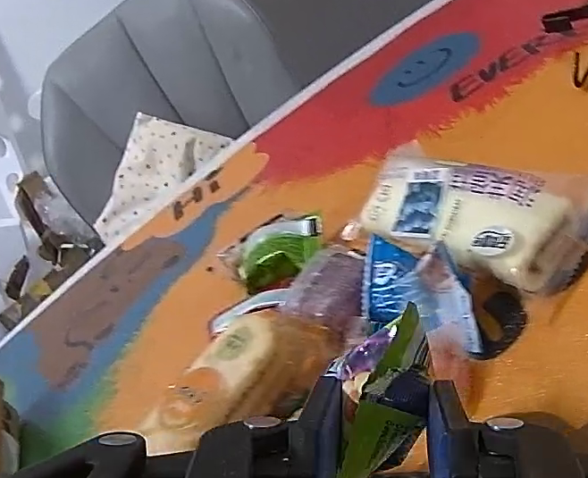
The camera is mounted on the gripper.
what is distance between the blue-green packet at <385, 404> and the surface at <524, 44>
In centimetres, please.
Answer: 35.9
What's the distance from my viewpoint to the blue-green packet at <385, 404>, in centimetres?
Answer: 13.0
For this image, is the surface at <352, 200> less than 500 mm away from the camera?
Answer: Yes.
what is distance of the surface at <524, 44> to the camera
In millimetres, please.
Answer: 419
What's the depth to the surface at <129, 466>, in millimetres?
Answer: 89
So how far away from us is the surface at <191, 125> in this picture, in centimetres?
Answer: 118.0
